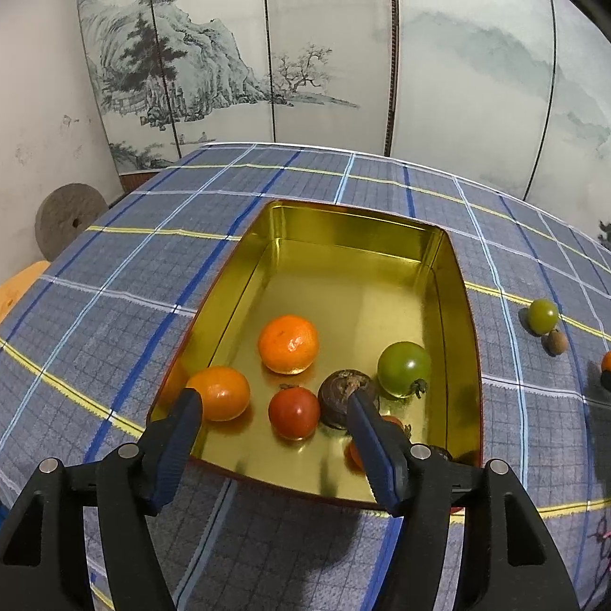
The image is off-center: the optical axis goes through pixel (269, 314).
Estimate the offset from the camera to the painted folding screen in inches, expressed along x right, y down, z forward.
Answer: [6.1, -31.7, 26.7]
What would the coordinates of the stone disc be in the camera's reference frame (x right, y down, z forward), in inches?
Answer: [-41.6, -18.7, 46.0]
